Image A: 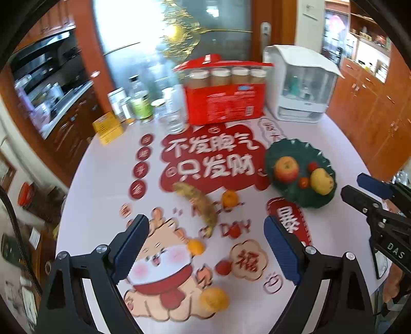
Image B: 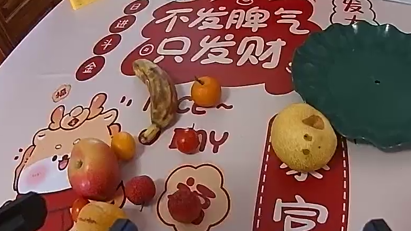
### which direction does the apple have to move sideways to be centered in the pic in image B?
right

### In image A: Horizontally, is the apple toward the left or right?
right

